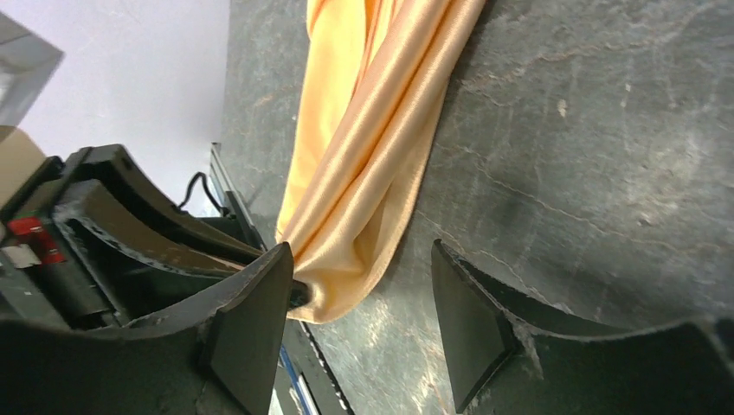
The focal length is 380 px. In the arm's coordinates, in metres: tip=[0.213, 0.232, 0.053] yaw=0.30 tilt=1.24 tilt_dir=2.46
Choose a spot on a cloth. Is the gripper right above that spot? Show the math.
Cloth: at (389, 43)
Spot straight below the gripper: (451, 245)
Gap right in the picture ≈ -0.010 m
Gap up in the picture ≈ 0.092 m
Picture right, in the arm's axes = (cos(yaw), sin(yaw)) = (cos(0.30), sin(0.30)) = (0.955, 0.296)
Picture up, in the arm's axes = (-sin(yaw), cos(yaw)) = (-0.296, 0.955)
Move = gap right · picture right + gap up · picture up = -0.010 · (0.955, 0.296) + 0.092 · (-0.296, 0.955) = (-0.037, 0.085) m
Target = tip + move = (0.213, 0.232) + (-0.037, 0.085) = (0.176, 0.317) m
Distance to move = √((-0.037)² + 0.085²) = 0.093 m
Lined up (within 0.02 m)? 0.093 ≥ 0.02, so no
